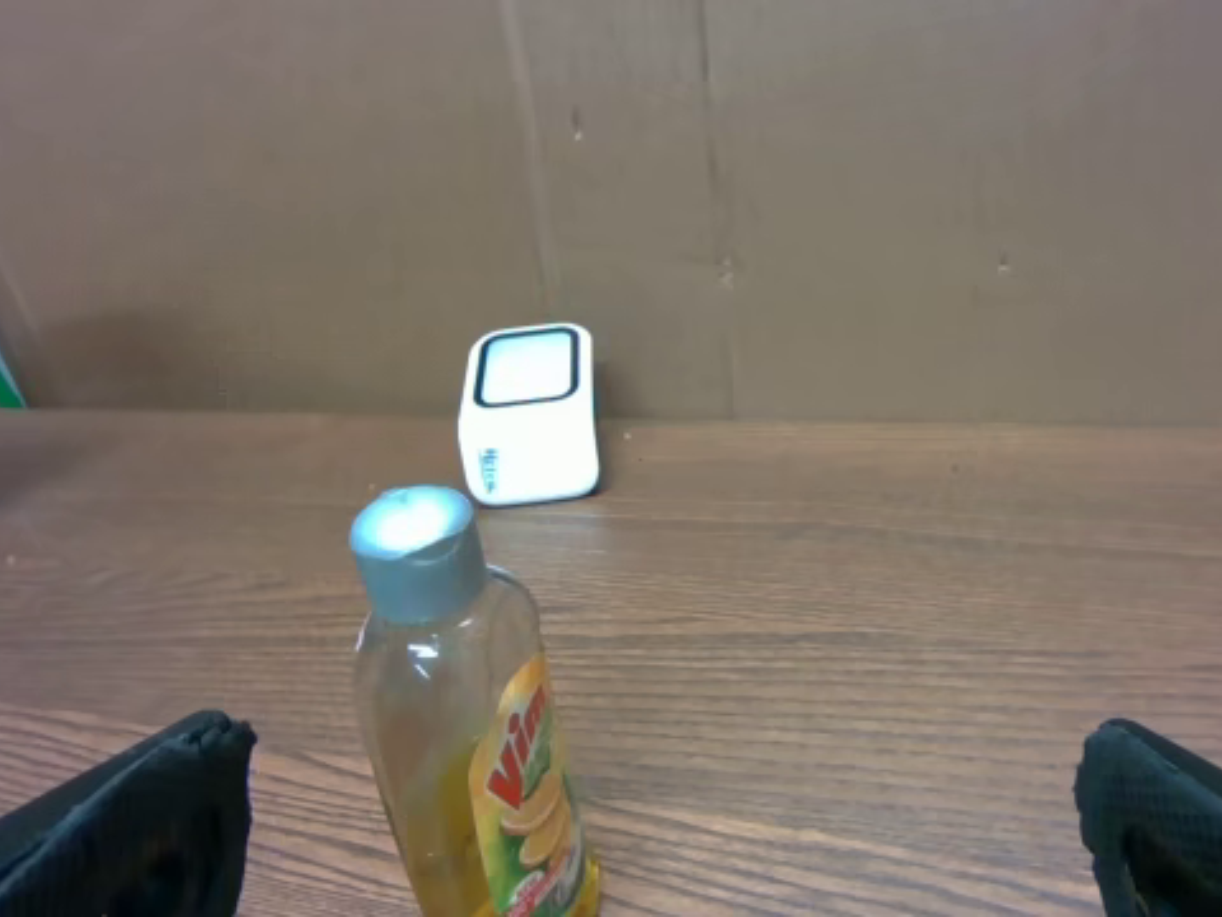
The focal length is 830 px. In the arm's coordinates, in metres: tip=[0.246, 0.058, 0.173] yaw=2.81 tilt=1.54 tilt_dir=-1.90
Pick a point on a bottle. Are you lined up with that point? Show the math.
Bottle: pixel (451, 686)
Spot straight below the gripper: below the picture
Gap right in the picture ≈ -0.067 m
Gap up in the picture ≈ 0.094 m
Picture right, in the arm's axes = (cos(yaw), sin(yaw)) = (cos(2.81), sin(2.81)) = (-0.946, 0.326)
Picture up, in the arm's axes = (-sin(yaw), cos(yaw)) = (-0.326, -0.946)
Move = gap right × picture right + gap up × picture up = -0.067 × (-0.946, 0.326) + 0.094 × (-0.326, -0.946) = (0.033, -0.111) m
New position = tip + move = (0.246, 0.058) + (0.033, -0.111) = (0.279, -0.053) m
Distance to move = √(0.033² + (-0.111)²) = 0.116 m
Lined up (within 0.02 m)? 0.116 ≥ 0.02, so no
